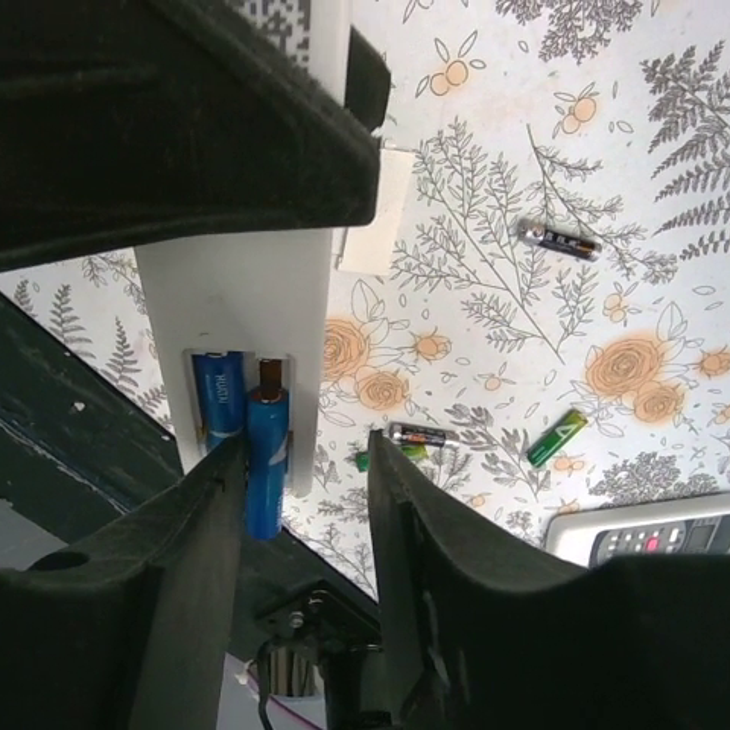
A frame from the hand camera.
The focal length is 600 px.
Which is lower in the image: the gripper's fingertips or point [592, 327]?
the gripper's fingertips

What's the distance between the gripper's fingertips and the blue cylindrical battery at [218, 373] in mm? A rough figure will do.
approx. 32 mm

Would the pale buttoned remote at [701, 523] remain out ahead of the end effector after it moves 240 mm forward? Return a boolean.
false

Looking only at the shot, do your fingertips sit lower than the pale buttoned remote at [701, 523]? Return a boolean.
false

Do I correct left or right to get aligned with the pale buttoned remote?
right

